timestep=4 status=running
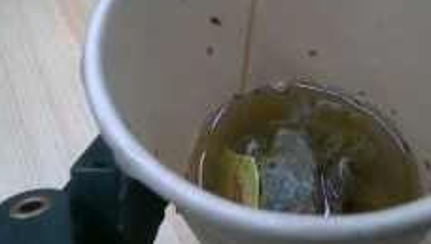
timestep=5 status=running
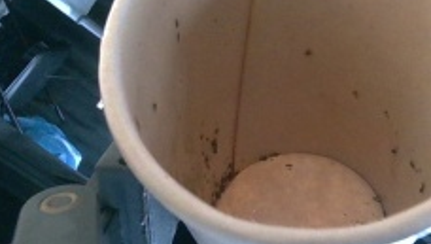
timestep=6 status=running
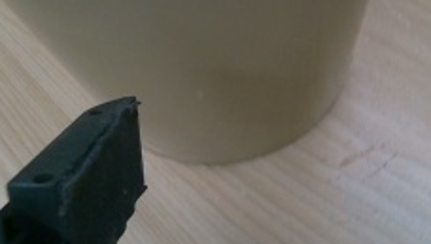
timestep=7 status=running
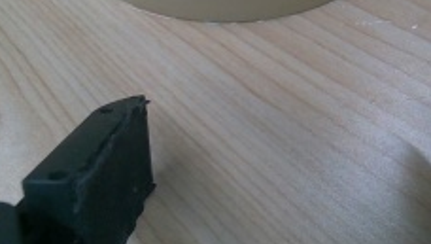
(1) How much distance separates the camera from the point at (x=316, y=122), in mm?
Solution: 109
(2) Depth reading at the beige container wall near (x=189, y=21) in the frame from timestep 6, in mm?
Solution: 111
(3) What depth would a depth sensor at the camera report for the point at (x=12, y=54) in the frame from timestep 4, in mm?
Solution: 254
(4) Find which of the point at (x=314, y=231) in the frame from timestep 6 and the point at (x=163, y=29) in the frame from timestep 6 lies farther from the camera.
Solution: point at (x=314, y=231) in the frame from timestep 6
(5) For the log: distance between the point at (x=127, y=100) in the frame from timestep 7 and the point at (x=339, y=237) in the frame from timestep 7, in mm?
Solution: 57
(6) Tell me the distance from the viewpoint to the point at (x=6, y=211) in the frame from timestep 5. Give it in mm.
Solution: 1341
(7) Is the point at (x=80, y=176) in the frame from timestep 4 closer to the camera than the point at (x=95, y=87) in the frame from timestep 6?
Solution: yep
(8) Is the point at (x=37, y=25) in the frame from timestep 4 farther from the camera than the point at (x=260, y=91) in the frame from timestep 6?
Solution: yep
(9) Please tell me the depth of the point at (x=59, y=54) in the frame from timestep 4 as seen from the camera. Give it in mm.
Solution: 248
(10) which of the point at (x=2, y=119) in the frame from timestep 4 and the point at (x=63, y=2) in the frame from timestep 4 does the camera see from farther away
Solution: point at (x=63, y=2) in the frame from timestep 4
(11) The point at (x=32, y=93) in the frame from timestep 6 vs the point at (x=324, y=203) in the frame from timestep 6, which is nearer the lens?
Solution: point at (x=324, y=203) in the frame from timestep 6
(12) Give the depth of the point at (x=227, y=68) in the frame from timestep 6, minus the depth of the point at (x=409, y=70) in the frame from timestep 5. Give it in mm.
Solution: 48
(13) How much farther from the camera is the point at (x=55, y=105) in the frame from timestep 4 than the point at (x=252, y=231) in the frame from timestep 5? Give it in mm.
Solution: 173
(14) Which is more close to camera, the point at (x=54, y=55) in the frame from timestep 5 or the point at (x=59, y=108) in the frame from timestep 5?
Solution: point at (x=54, y=55) in the frame from timestep 5
